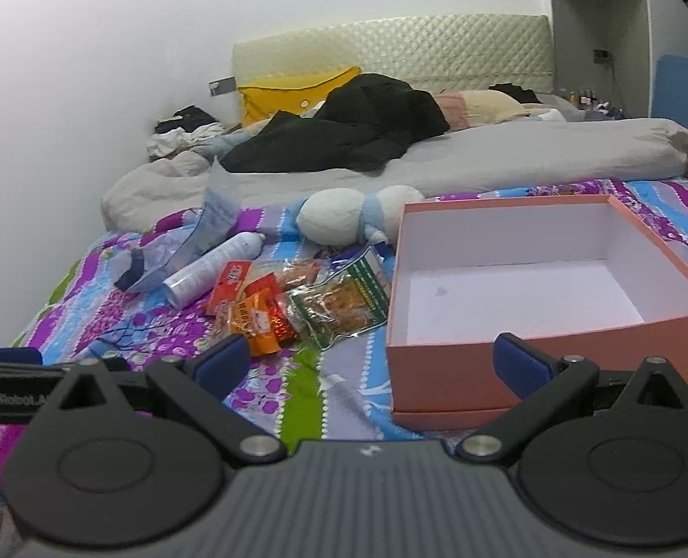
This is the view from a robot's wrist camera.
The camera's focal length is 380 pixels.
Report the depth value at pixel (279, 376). 0.453 m.
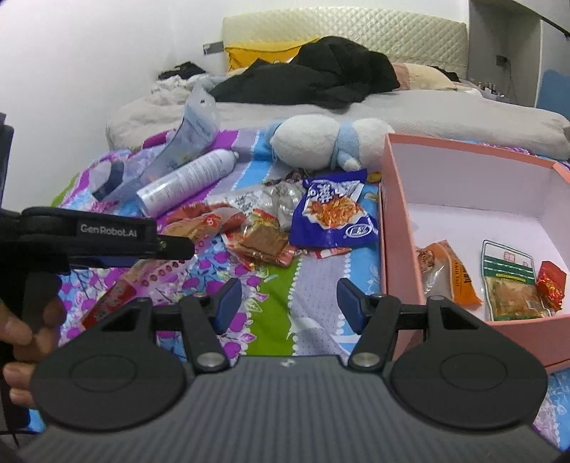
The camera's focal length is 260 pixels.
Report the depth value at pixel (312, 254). 0.338 m.
